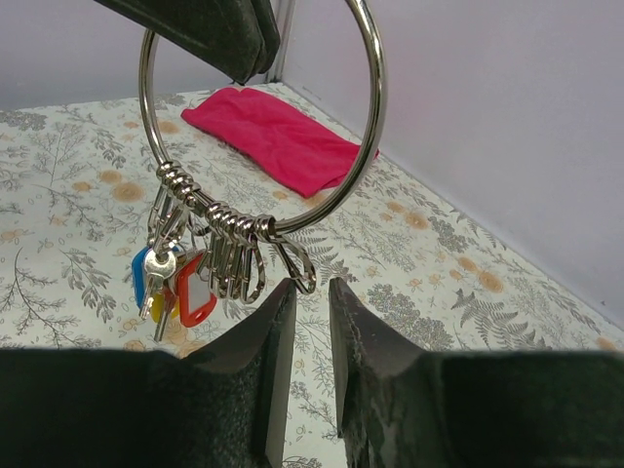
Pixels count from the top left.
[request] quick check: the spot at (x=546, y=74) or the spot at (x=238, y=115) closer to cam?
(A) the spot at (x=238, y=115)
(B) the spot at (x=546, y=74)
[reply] B
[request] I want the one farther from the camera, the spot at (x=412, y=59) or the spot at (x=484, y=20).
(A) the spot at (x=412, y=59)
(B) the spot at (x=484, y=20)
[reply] A
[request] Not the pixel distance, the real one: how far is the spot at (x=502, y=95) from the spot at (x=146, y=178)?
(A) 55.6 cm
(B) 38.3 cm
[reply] A
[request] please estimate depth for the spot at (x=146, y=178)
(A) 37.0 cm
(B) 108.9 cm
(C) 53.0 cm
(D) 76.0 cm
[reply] C
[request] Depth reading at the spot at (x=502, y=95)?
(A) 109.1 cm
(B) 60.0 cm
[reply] B
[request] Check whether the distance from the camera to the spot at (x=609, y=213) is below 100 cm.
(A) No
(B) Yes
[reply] B
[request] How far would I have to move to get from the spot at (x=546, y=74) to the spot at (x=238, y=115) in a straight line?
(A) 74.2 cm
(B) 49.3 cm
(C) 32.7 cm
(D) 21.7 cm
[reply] B
